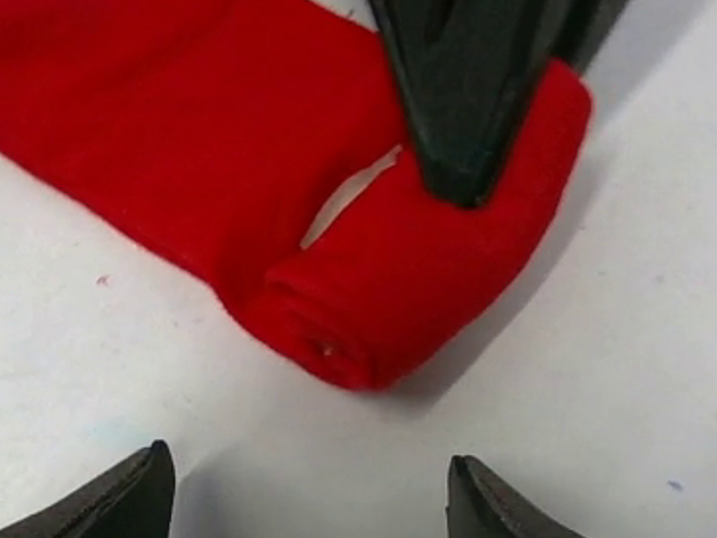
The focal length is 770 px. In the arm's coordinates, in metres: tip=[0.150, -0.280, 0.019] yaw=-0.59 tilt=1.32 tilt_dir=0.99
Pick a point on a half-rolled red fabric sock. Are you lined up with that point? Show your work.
Half-rolled red fabric sock: pixel (144, 87)
Going straight down, the gripper lands at: (310, 489)
Error right in the image ≈ -0.046 m
Error up in the image ≈ 0.105 m
Image right, in the arm's axes = (cos(yaw), sin(yaw)) = (cos(-0.59), sin(-0.59)) = (0.831, -0.556)
Image up, in the arm's axes = (-sin(yaw), cos(yaw)) = (0.556, 0.831)
Move = error right · image right + error up · image up = -0.046 · (0.831, -0.556) + 0.105 · (0.556, 0.831) = (0.020, 0.113) m
Goal = tip + move = (0.150, -0.280) + (0.020, 0.113) = (0.170, -0.167) m
Distance to move = √(0.020² + 0.113²) = 0.115 m
Lined up (within 0.02 m)? 0.115 ≥ 0.02, so no
